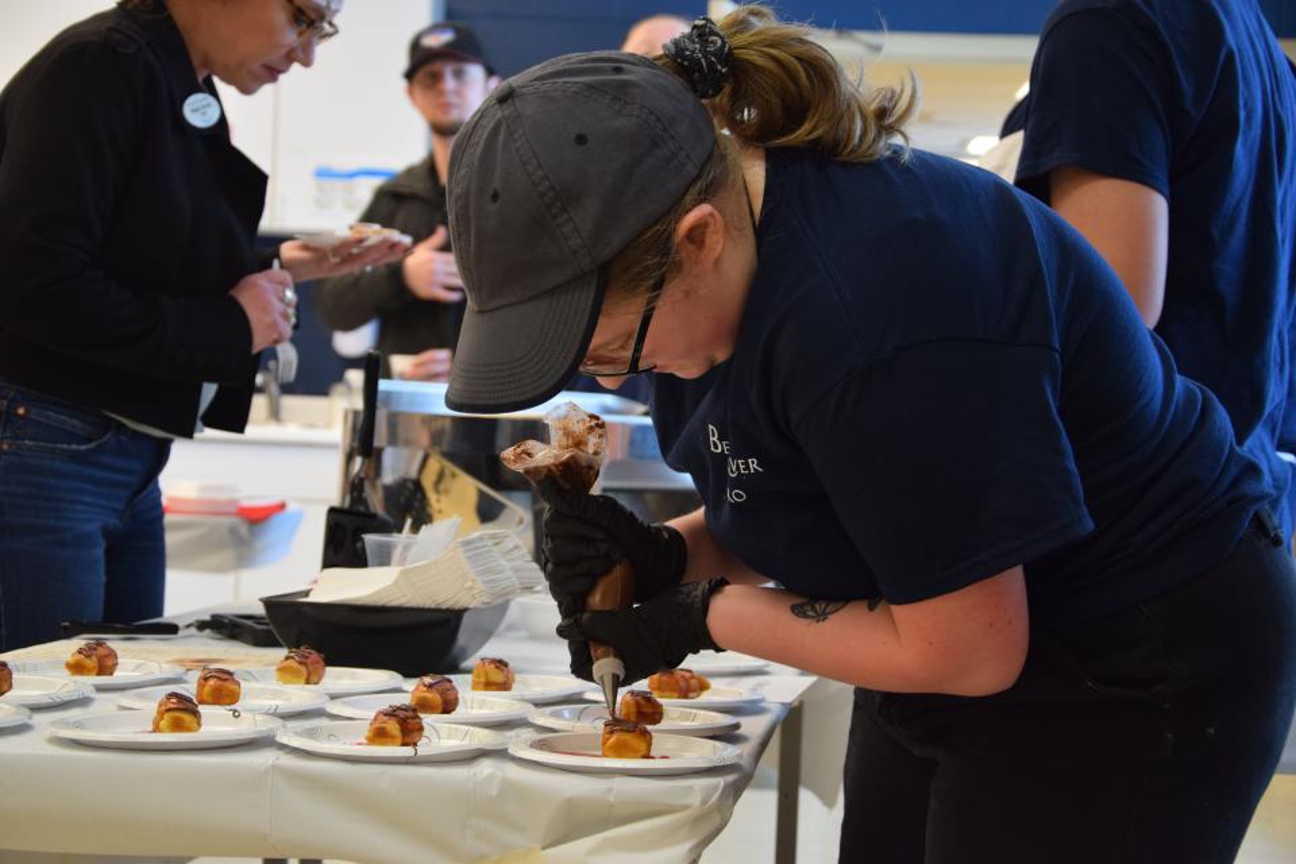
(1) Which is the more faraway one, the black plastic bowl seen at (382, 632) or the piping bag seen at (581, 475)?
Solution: The black plastic bowl.
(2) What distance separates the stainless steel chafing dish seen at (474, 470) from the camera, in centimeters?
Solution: 286 cm.
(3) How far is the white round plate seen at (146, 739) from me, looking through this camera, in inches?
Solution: 66 in.
